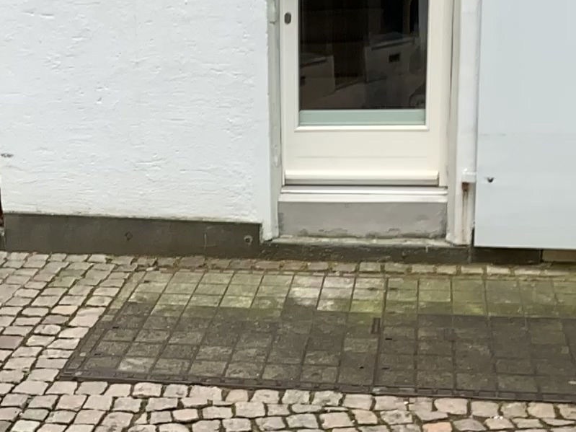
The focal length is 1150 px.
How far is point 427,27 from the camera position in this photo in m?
4.99

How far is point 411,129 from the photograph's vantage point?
5067 mm

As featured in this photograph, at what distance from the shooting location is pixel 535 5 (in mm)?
4672

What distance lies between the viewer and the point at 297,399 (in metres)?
3.76

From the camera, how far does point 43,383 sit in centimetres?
389

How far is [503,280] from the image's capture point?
15.6 ft

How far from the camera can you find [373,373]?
3.95 meters

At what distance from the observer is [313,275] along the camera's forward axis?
4.84m
